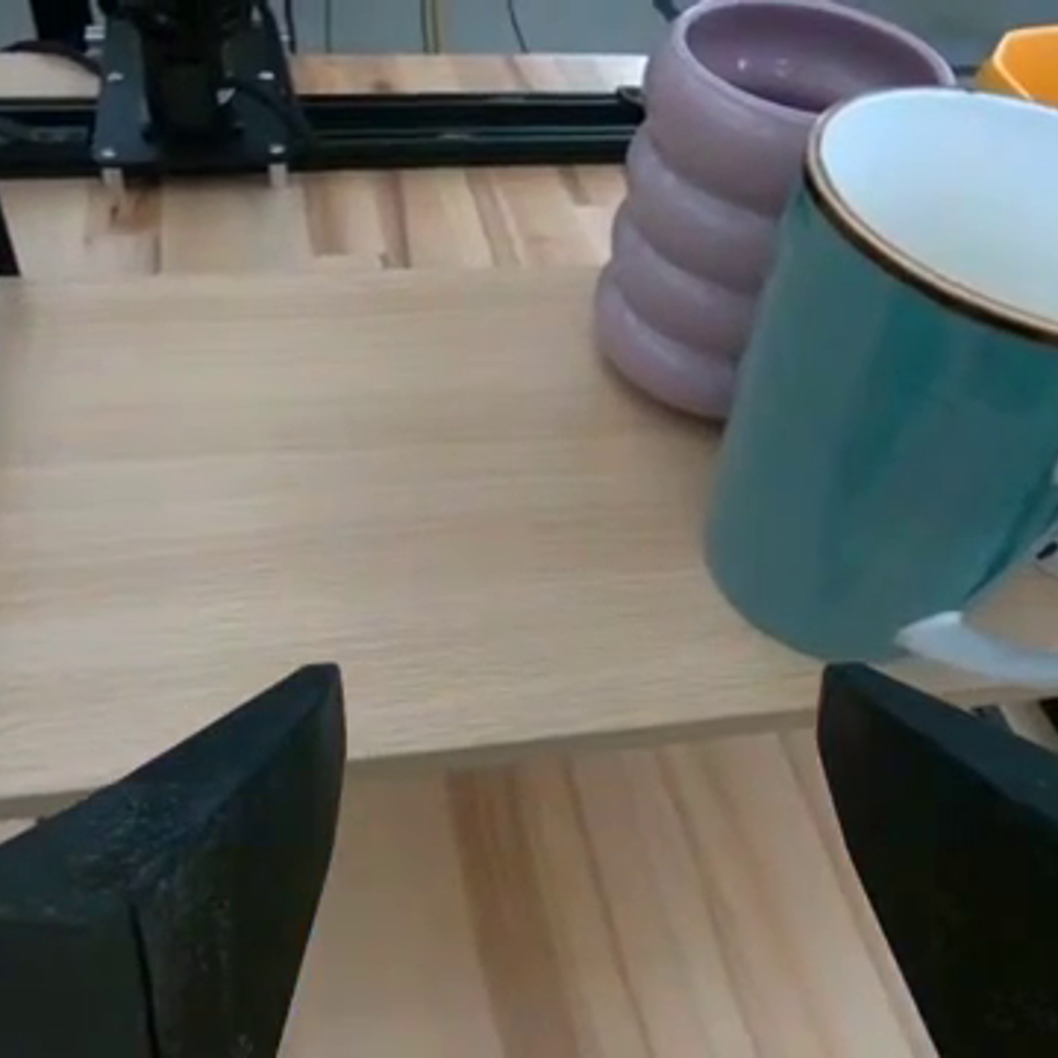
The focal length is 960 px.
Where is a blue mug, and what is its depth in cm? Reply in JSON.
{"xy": [1024, 283], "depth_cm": 17.7}
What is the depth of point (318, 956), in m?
0.337
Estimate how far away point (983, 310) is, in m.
0.170
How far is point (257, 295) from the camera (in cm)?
33.9
